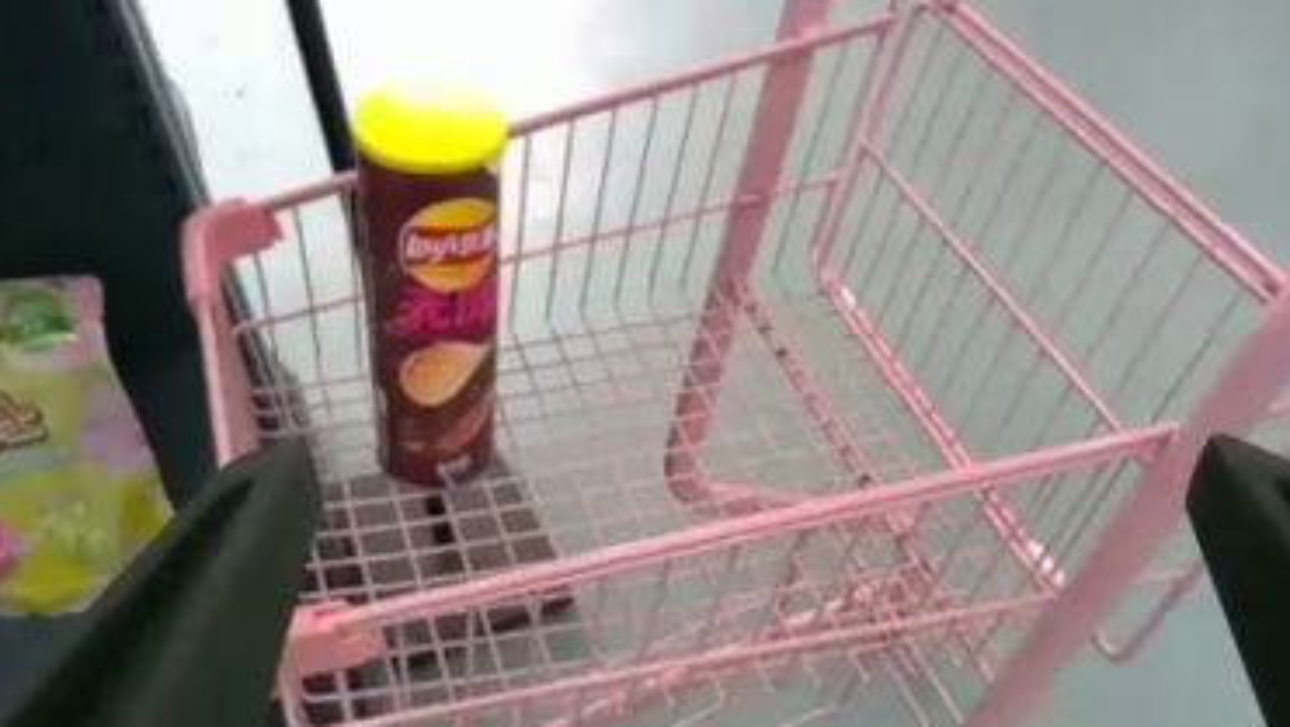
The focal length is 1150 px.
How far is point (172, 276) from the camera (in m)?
0.813
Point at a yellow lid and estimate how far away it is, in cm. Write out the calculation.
Position in the image: (429, 126)
Opposite edges: (352, 128), (505, 128)
Size in the image = 505 - 352 = 153 px
Real size ~ 6.6 cm
Depth = focal length * real size / size in the image = 1150 * 6.6 / 153 = 49.6 cm
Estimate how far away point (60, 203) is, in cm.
75.3
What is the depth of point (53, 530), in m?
0.659
